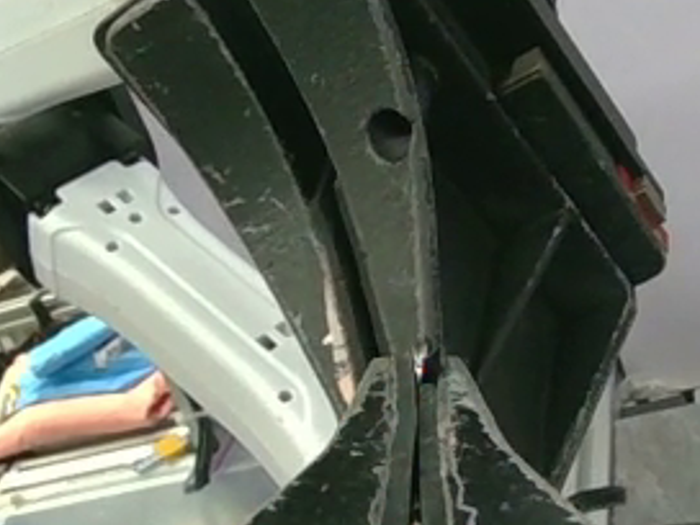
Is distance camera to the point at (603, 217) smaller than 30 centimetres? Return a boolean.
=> True
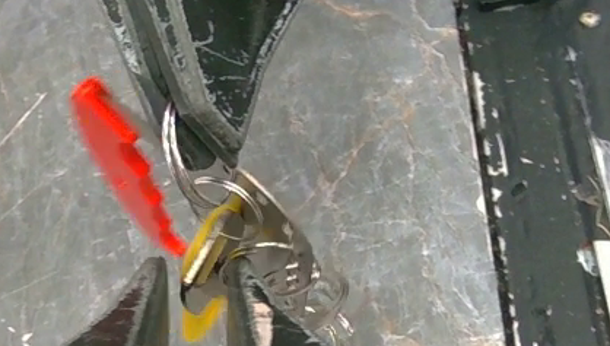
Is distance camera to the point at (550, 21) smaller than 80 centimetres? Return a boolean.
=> True
